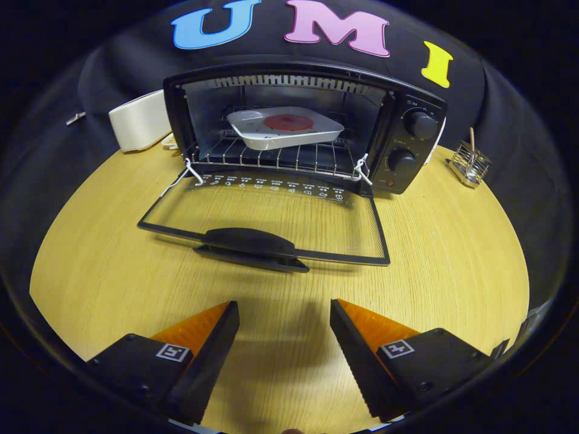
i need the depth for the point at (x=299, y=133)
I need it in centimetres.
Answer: roughly 24.4 cm
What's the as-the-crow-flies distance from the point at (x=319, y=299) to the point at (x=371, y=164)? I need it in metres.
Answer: roughly 0.191 m
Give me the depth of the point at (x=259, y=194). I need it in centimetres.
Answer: roughly 26.2 cm
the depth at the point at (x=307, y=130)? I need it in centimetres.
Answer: roughly 25.2 cm
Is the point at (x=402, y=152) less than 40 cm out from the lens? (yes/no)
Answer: yes
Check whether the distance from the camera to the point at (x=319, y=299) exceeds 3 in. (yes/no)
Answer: yes
